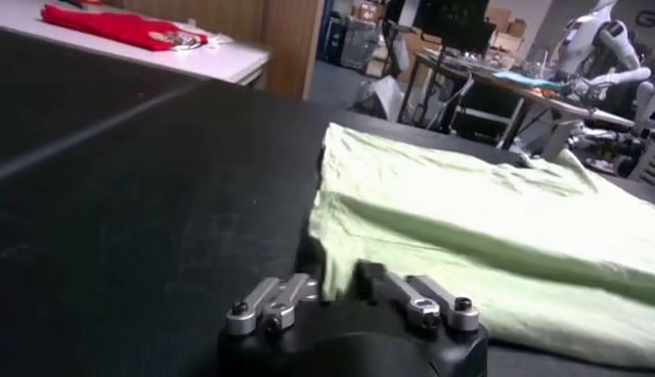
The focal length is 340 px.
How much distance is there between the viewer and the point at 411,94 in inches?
135.80

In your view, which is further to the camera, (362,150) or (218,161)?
(362,150)

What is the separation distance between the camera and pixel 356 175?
0.360 metres

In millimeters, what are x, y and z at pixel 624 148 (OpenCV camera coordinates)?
(1258, -175, 1411)

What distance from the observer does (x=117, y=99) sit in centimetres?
41.6

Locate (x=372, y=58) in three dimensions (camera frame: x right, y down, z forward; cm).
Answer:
(72.3, -214.6, 553.0)

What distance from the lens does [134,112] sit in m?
0.394

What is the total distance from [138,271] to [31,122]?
0.242 meters

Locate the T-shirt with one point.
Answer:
[461, 225]

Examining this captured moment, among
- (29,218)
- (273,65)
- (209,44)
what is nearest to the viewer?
(29,218)

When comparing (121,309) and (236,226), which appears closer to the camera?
(121,309)

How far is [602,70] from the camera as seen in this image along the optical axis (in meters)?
2.370

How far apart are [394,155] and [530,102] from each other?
2183mm

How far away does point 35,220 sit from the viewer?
0.212m

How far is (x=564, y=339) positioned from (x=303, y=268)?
0.197m

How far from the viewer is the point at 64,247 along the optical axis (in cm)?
19.9

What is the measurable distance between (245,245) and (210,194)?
71mm

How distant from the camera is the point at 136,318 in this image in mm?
170
